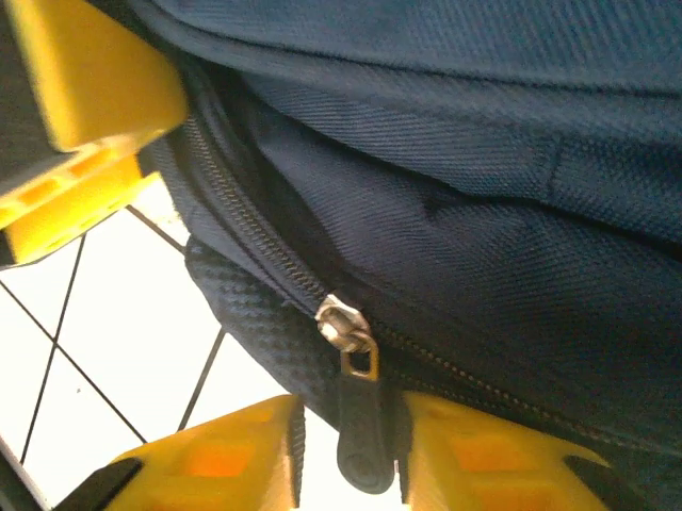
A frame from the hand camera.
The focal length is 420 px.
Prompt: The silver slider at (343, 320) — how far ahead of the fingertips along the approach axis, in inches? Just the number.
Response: 0.2

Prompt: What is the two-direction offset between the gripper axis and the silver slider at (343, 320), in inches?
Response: 0.1 to the left, 0.9 up

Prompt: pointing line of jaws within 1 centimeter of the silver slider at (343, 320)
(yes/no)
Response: no

